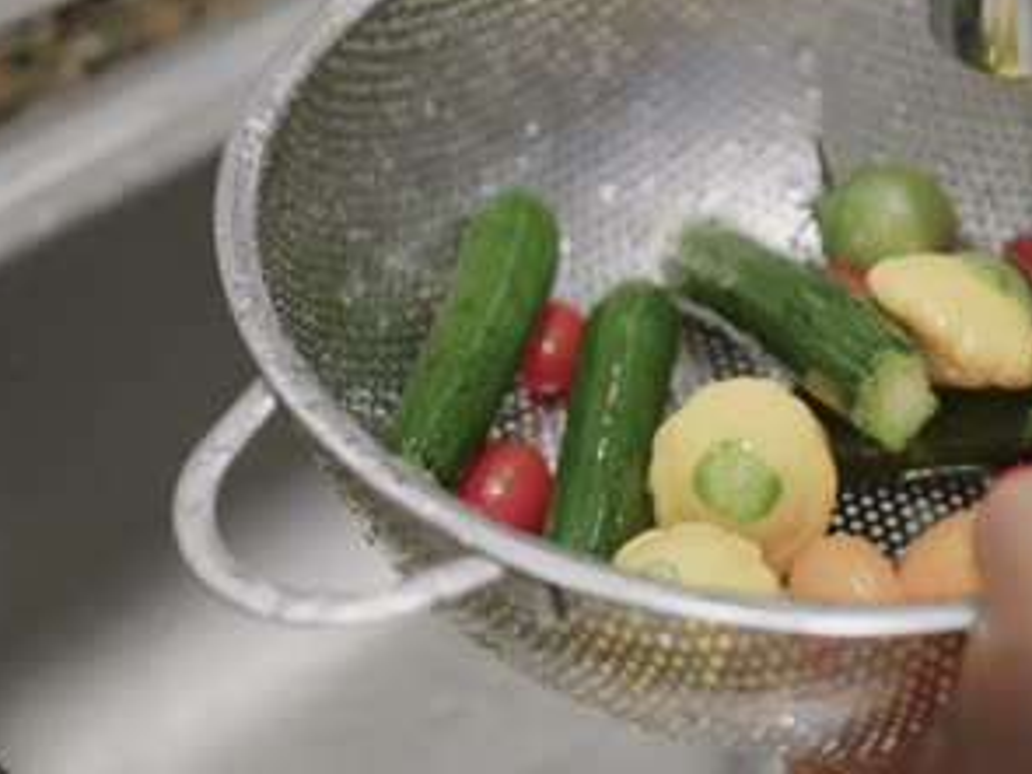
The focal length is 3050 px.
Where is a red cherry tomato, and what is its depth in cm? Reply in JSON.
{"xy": [550, 351], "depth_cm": 75.6}
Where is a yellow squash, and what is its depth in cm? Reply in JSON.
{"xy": [746, 467], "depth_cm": 66.5}
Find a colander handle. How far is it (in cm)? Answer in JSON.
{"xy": [274, 593], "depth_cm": 58.5}
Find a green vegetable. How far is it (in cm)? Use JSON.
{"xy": [984, 425], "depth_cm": 70.7}
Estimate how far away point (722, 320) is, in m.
0.760
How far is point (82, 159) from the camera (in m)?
0.818
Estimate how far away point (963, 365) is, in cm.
68.9
